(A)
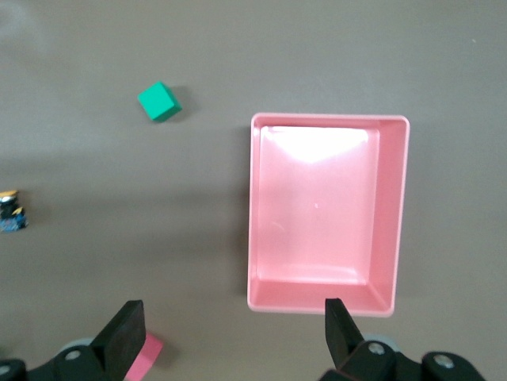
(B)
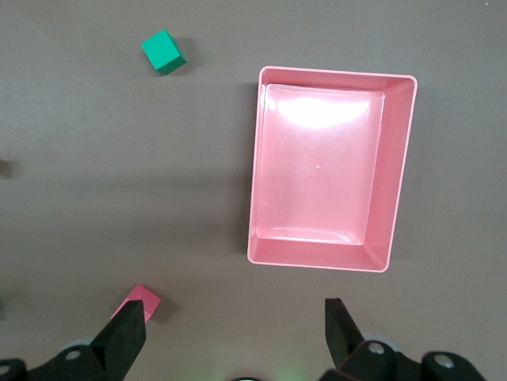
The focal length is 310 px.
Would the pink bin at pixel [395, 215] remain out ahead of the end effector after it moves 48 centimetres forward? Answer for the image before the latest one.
No
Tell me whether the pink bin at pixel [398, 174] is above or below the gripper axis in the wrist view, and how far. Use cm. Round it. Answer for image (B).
5 up
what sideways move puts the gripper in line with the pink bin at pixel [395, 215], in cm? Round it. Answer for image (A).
24 to the right
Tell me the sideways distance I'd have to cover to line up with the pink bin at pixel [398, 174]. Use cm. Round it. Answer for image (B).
25 to the right
